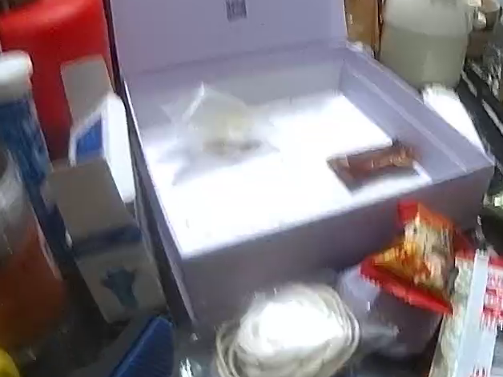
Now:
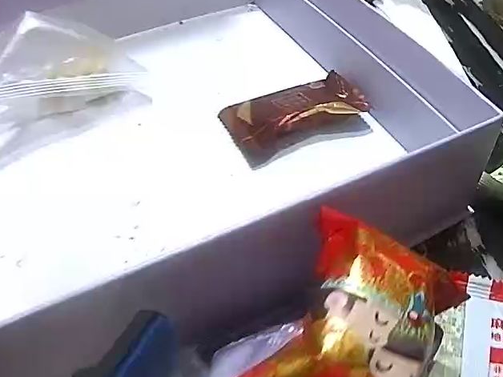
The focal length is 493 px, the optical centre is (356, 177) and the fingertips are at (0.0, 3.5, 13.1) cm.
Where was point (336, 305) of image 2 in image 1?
[409, 229]
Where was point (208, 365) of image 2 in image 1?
[338, 274]
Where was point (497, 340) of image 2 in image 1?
[490, 284]
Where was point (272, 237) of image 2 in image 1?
[366, 217]
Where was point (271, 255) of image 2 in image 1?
[371, 223]
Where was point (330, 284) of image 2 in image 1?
[405, 223]
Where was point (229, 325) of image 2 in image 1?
[344, 262]
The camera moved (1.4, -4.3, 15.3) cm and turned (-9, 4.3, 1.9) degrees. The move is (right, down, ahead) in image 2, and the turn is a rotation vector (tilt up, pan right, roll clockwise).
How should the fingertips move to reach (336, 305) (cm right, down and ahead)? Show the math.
In image 1: (409, 229)
Lens distortion: small
With the camera's turn undone = (409, 229) rotated by (9, -4.3, -1.9) degrees = (372, 150)
Parallax in y = 150 - 305 = -155 px
Pixels from centre = 150 - 177 = -27 px
Depth = (focal length · move down - pixels from centre · move ahead) / parallax = (493 · (-4.3) - (-27) · 15.3) / (-155) = (-2119.9 - (-413.1)) / (-155) = -1706.8 / (-155) = 11.0 cm
Right of the camera = (x - centre x) · depth / focal length = (336 - 356) · 11.0 / 493 = -0.4 cm
Down from the camera = (y - centre y) · depth / focal length = (305 - 177) · 11.0 / 493 = 2.9 cm
Offset = (right, down, depth) - fingertips = (-0.4, 2.9, 11.0) - (0.0, 3.5, 13.1) = (-0.4, -0.6, -2.1) cm
Is that point where the fingertips would close? maybe
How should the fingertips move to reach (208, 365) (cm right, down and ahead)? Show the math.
In image 1: (338, 274)
Lens distortion: too large to triangulate
Depth ≈ 13.7 cm
Right of the camera ≈ -4.5 cm
Down from the camera ≈ 5.7 cm
Offset = (right, down, depth) - fingertips = (-4.5, 5.7, 13.7) - (0.0, 3.5, 13.1) = (-4.5, 2.2, 0.6) cm
Is that point where the fingertips would close? no
